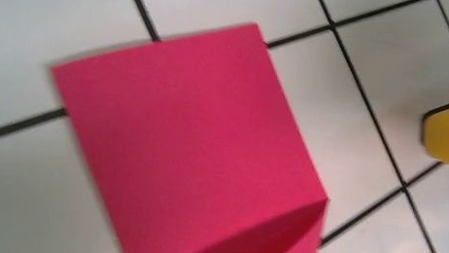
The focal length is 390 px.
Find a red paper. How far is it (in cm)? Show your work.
Pixel: (210, 188)
Opposite edges: (119, 241), (311, 163)
Size in pixels = √((311 − 119)² + (241 − 163)²) = 207 px
Real size ≈ 9.6 cm
Distance from the camera = focal length × real size / size in pixels = 390 × 9.6 / 207 = 18.1 cm
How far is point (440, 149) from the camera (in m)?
0.149
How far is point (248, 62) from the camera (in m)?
0.188
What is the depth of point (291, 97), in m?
0.197
